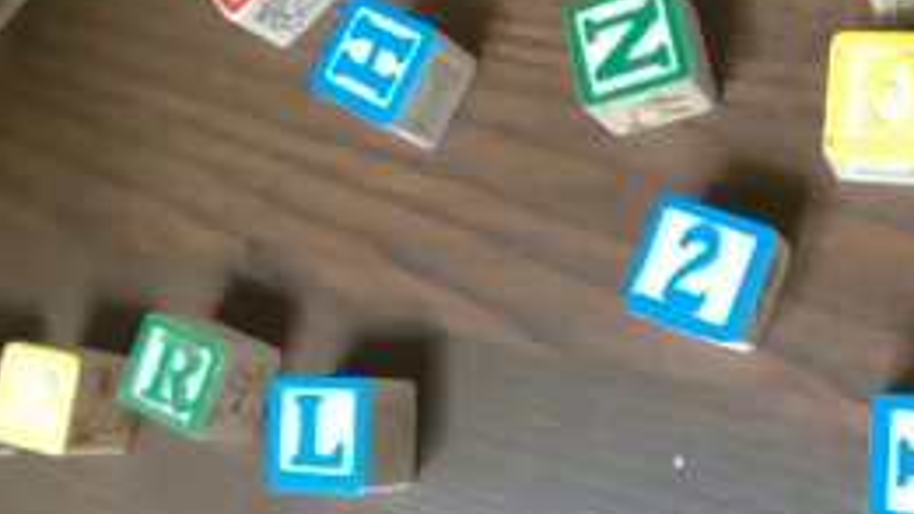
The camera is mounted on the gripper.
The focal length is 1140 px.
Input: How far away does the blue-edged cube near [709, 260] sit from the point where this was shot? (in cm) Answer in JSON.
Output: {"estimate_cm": 27.0}
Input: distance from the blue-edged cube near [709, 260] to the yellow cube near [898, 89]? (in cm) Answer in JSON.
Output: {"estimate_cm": 5.8}
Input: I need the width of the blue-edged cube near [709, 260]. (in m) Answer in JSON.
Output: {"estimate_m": 0.032}
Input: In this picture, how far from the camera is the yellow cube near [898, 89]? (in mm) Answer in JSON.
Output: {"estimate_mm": 260}
